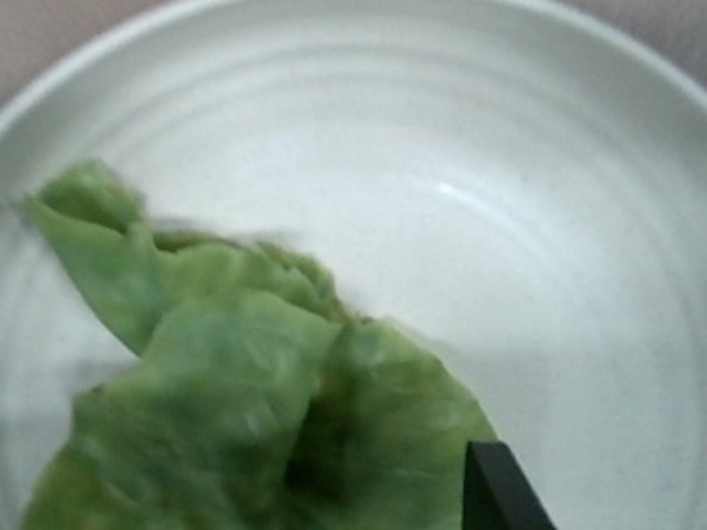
<question>To tow the wrinkled green lettuce seen at 246,470 further from the centre of the photo, which side of it should the rope be tied to, right or left?
A: left
B: right</question>
<answer>A</answer>
<question>To reach the plate seen at 652,244 from the image centre, should the gripper move away from or towards the image's left edge?
A: away from
B: towards</question>
<answer>A</answer>
<question>Which way should the camera turn, left or right, for the wrinkled green lettuce seen at 246,470 to still be visible after whatever is at the centre of the current view has left the frame?
A: right
B: left</question>
<answer>B</answer>
